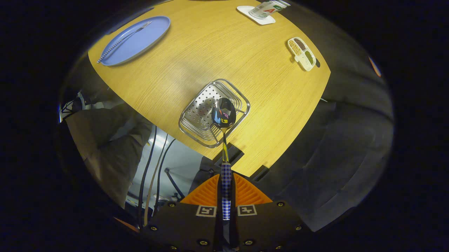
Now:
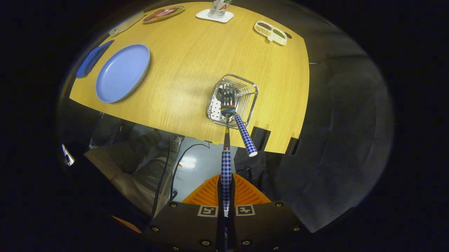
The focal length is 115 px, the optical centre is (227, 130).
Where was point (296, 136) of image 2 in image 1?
[268, 166]
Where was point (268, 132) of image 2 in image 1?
[242, 153]
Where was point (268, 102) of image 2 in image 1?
[255, 123]
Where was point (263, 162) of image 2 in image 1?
hidden
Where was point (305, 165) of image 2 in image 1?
[264, 192]
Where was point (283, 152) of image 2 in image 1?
[248, 175]
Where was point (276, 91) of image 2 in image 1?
[271, 115]
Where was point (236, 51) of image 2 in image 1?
[252, 57]
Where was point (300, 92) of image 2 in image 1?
[295, 125]
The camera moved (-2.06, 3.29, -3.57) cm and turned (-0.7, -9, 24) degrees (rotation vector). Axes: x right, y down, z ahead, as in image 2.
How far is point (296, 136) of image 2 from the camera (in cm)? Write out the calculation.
Match in image 1: (268, 166)
Lens distortion: too large to triangulate
Depth by eye ≈ 39.3 cm
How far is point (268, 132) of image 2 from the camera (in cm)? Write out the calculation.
Match in image 1: (242, 153)
Lens distortion: small
With the camera's turn undone = (242, 153) rotated by (0.7, 9, -24) degrees = (269, 140)
Disparity in y = 140 - 132 = 8 px, too small to triangulate
Depth by eye ≈ 32.8 cm
